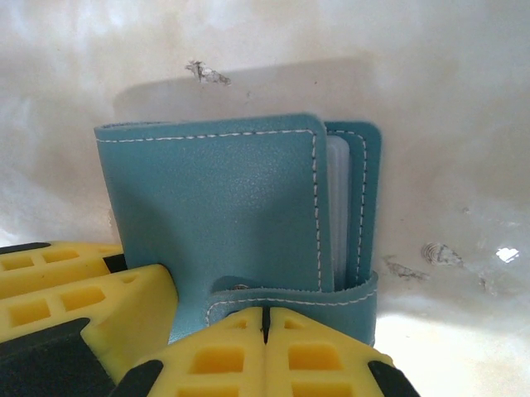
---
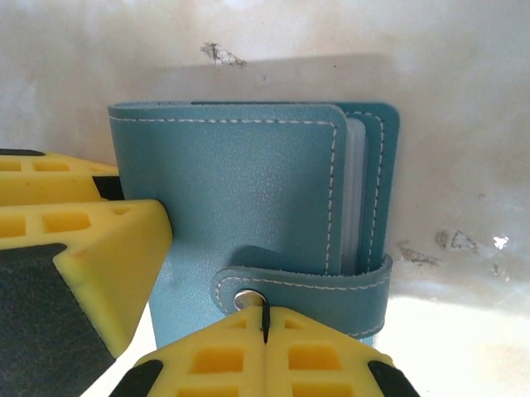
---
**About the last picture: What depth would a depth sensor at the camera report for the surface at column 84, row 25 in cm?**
10.0

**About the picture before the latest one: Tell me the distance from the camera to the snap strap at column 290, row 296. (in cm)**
8.8

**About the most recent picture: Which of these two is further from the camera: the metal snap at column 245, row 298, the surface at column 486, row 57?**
metal snap at column 245, row 298

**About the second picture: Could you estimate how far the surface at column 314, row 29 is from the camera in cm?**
8.0

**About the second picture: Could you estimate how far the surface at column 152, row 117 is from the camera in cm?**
8.5

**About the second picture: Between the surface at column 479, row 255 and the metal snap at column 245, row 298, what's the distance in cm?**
6.6

